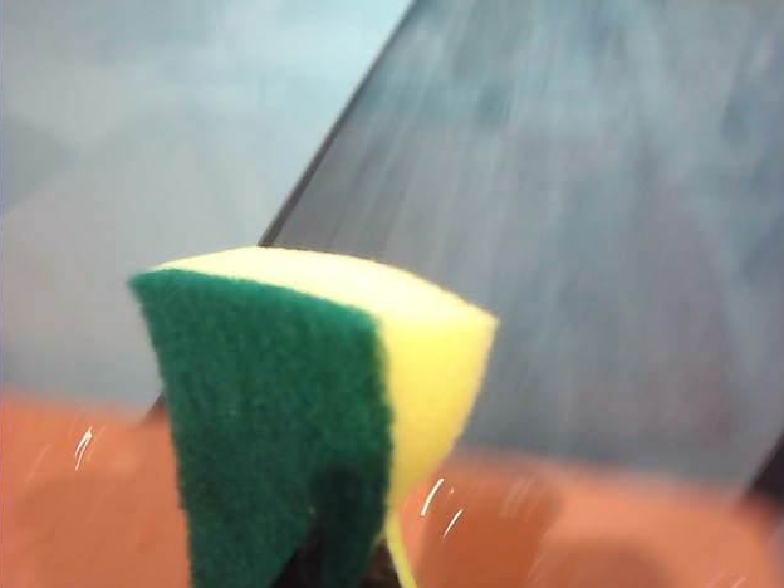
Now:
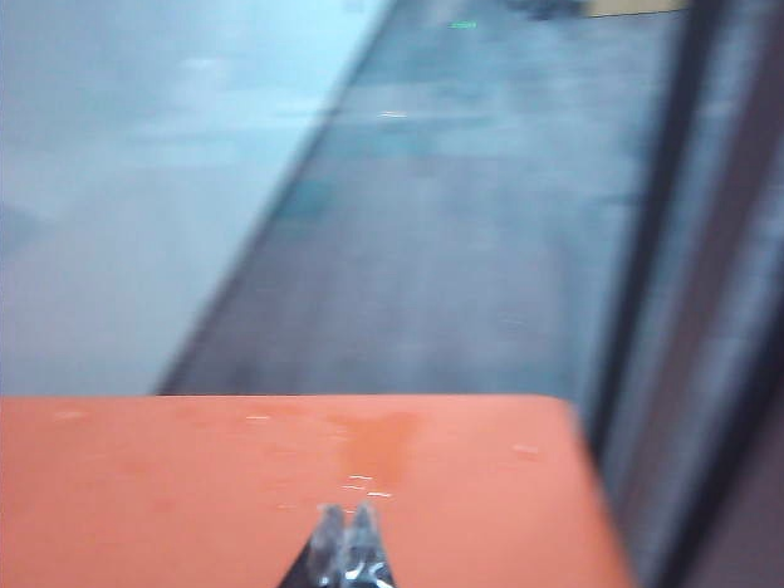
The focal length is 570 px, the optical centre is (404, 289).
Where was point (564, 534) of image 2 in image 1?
out of view
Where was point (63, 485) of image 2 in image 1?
[44, 547]
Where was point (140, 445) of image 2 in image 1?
[150, 498]
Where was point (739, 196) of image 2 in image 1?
out of view
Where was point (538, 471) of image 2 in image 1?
out of view
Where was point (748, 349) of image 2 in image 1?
out of view
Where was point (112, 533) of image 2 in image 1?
out of view
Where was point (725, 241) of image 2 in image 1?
out of view
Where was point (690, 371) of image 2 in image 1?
out of view
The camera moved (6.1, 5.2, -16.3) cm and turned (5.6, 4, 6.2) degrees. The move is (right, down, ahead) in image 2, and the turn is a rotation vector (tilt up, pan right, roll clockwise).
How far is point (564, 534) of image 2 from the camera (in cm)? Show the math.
Same point in image 1: out of view, so can't triangulate
Depth ≈ 41.4 cm
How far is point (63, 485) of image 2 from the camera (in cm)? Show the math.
Same point in image 1: (44, 547)
Lens distortion: small
Corrected for the turn = (44, 547) rotated by (-5.6, -4, -6.2) degrees = (0, 677)
Parallax in y = 677 - 485 = 192 px
Pixels from centre = 677 - 289 = 388 px
Depth = (focal length × move down - pixels from centre × move ahead) / parallax = (570 × 5.2 - 388 × (-16.3)) / 192 = (2964 - (-6324.4)) / 192 = 9288.4 / 192 = 48.4 cm
